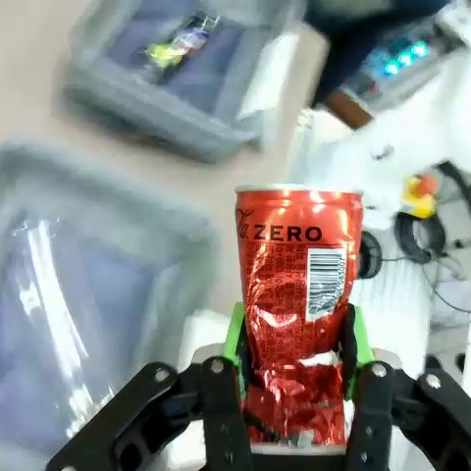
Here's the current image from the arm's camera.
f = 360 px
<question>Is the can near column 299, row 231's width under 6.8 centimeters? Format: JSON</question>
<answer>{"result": true}</answer>
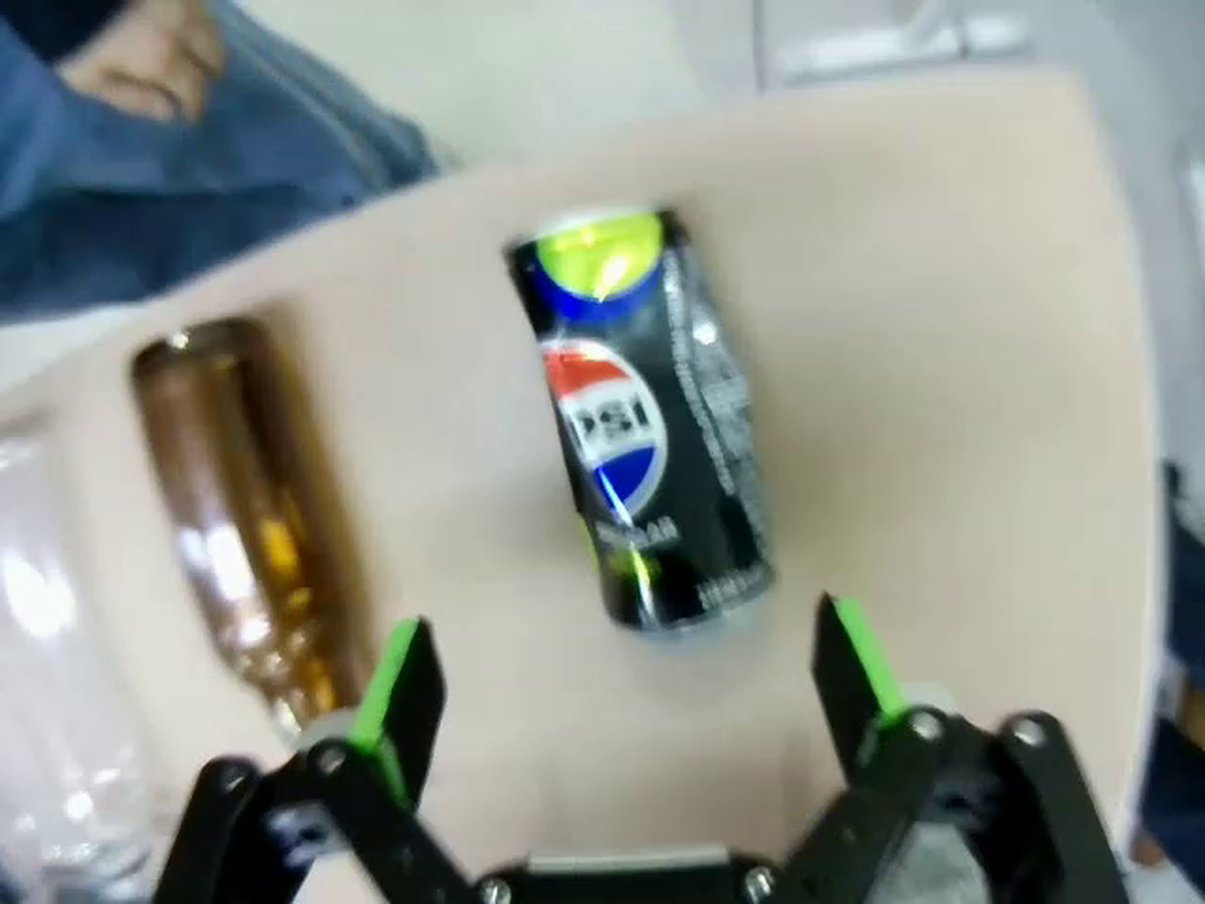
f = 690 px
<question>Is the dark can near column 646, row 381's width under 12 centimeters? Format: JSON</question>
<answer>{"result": true}</answer>
